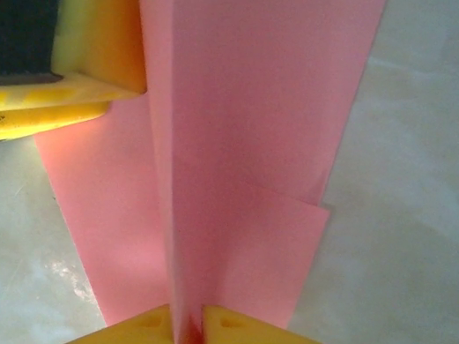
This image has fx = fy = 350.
measured fingertip distance to the pink sheet seen at (256,58): 0.075 meters
